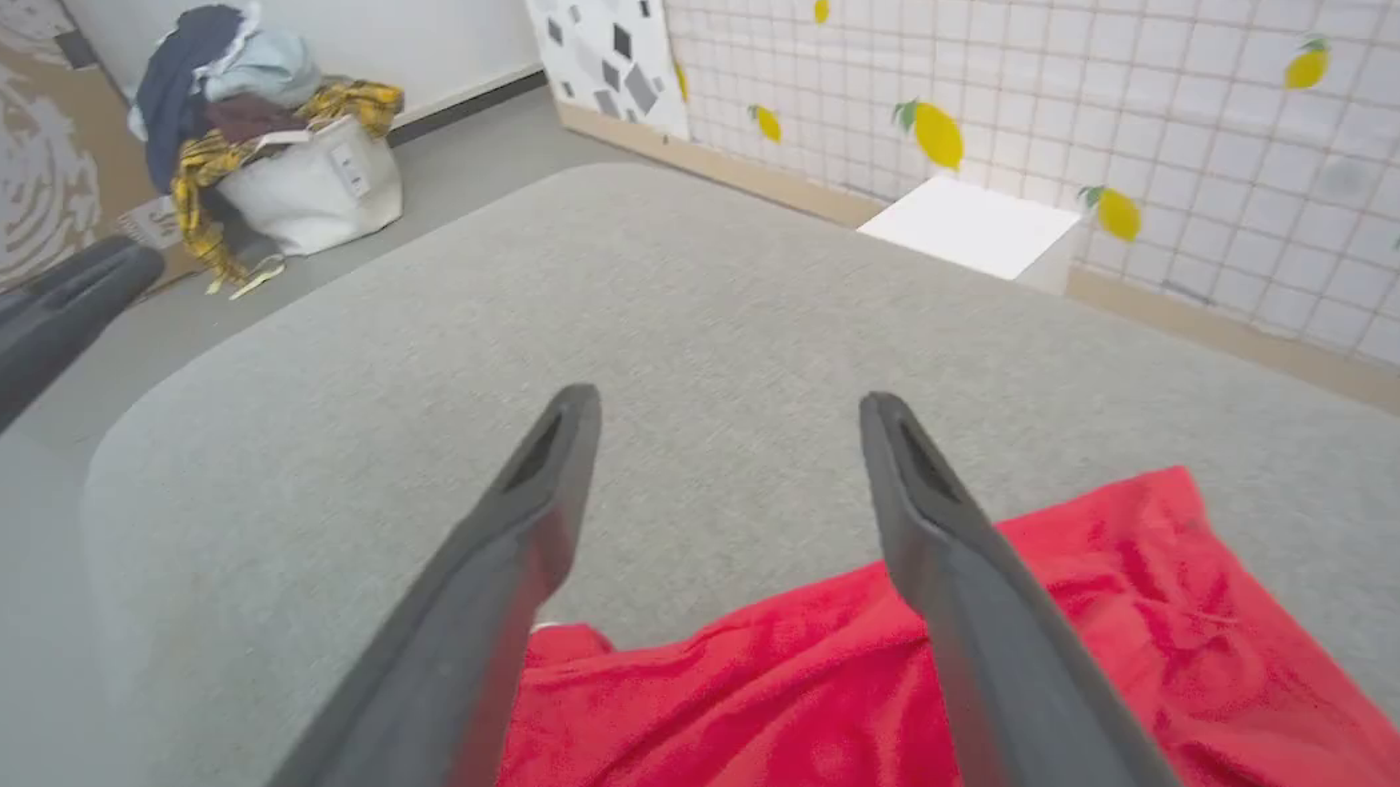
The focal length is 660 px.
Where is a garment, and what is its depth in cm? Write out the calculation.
Location: (207, 26)
Opposite edges: (148, 172), (207, 5)
Span in pixels = √((207 − 148)² + (172 − 5)²) = 177 px
Actual span ≈ 35.0 cm
Distance = focal length × actual span ÷ span in pixels = 660 × 35.0 ÷ 177 = 130.5 cm
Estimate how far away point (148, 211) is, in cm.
138.0
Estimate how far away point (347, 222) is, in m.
1.445
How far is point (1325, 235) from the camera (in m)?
0.649
